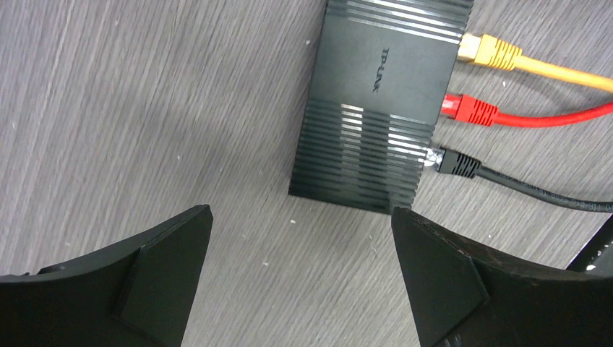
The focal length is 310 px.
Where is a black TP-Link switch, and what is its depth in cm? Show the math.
Location: (390, 39)
Endpoints: (311, 83), (439, 109)
Size in the image = sqrt((439 - 311)**2 + (109 - 83)**2) = 131 px
Actual size ~ 6.3 cm
Distance from the camera = focal length * actual size / size in the image = 310 * 6.3 / 131 = 14.9 cm
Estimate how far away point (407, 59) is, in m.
0.145
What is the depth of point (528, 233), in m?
0.196
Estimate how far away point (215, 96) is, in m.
0.175
